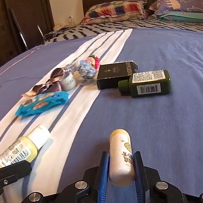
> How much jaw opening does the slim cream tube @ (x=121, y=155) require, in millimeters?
18 millimeters wide.
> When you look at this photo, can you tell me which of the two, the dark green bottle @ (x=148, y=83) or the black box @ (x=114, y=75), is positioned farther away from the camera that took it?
The black box, by depth.
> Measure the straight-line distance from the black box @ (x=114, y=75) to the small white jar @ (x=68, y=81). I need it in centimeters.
Looks like 9.1 centimeters.
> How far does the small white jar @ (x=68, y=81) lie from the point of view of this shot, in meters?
Estimated at 0.282 meters.
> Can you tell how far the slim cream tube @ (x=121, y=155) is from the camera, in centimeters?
Approximately 11.4 centimeters.
